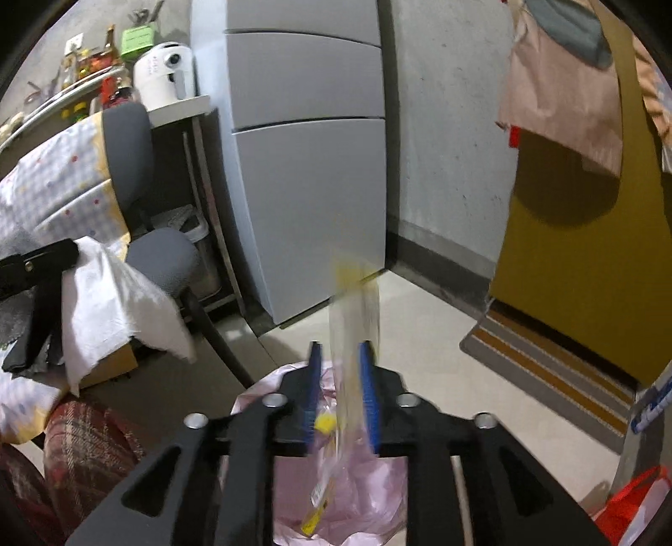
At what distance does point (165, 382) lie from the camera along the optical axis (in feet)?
2.11

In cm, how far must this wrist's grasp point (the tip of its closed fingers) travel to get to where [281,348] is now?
67.4

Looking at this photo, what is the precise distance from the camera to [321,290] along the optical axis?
2.857 feet

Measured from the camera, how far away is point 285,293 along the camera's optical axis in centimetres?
77.6

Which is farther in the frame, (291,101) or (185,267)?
(291,101)

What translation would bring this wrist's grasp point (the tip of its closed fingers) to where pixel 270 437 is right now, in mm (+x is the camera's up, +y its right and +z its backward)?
(-6, -20, 67)

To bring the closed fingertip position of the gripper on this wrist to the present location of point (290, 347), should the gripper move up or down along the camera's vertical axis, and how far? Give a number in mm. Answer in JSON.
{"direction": "down", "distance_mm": 150}

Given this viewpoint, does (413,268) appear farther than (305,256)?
Yes

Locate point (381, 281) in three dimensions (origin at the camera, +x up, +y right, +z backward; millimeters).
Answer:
(20, 166, -1005)

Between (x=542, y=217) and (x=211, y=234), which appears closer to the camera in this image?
(x=542, y=217)

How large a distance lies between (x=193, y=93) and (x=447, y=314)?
117.9cm

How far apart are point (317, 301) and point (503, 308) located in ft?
2.17

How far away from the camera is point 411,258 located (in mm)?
1023

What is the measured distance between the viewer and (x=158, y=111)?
1.353 feet

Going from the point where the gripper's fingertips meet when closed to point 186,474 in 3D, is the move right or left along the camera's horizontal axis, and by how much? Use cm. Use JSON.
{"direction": "left", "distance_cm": 3.8}

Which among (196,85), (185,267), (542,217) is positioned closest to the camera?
(185,267)

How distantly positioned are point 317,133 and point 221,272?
536mm

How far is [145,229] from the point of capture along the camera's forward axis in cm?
49.5

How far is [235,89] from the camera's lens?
41.4 centimetres

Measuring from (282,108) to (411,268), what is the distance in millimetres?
774

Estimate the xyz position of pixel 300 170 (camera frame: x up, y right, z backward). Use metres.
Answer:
(0.300, -0.101, -0.618)

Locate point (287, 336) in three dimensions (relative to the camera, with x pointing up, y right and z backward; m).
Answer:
(-0.158, -0.165, -0.801)

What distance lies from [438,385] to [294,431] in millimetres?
655

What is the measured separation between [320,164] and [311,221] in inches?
6.54

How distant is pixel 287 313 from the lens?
0.82 metres

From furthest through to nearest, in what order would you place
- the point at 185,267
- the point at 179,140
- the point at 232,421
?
the point at 179,140 > the point at 185,267 > the point at 232,421

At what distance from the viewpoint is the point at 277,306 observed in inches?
30.62
